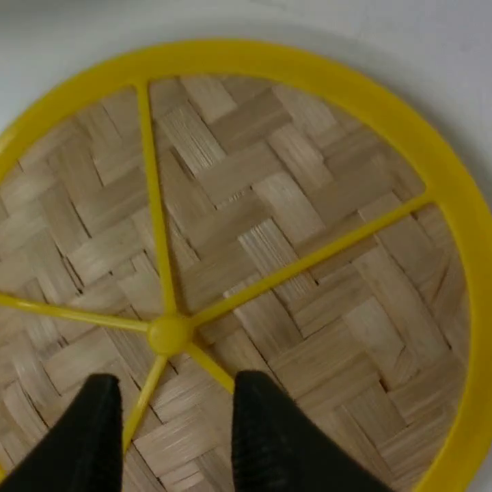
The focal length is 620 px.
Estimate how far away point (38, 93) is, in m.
0.26
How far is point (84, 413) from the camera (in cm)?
9.7
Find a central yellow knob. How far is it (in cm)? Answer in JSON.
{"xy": [169, 335], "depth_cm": 21.2}
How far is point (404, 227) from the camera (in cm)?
21.3
